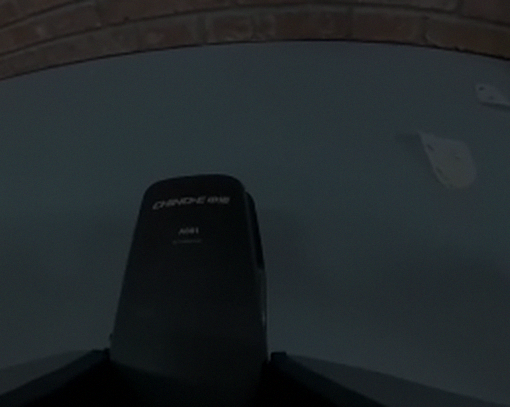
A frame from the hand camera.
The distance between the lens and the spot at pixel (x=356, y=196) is 8 inches.
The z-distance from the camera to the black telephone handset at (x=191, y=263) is 5 inches.
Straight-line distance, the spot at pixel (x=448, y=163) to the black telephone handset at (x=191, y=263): 9 inches.
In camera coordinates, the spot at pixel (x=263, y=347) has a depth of 4 inches.
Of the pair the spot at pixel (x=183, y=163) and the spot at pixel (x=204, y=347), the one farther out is the spot at pixel (x=183, y=163).
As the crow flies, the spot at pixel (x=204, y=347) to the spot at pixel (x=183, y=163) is 7 inches.
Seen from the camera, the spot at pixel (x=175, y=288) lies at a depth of 4 inches.
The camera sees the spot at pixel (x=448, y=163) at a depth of 9 inches.
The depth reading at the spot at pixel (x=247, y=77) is 14 inches.
